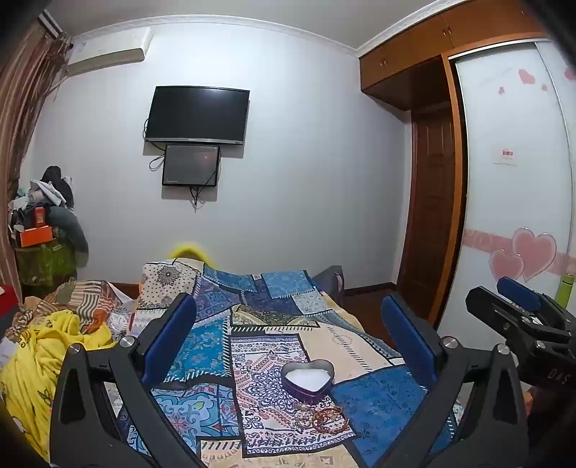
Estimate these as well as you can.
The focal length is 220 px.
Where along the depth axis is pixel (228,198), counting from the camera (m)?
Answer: 1.571
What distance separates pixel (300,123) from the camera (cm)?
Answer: 165.1
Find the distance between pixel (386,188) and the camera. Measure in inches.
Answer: 81.3
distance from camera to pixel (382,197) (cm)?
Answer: 206.4
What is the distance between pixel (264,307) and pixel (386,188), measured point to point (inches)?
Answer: 71.2
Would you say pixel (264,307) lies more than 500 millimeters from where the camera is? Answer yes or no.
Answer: yes
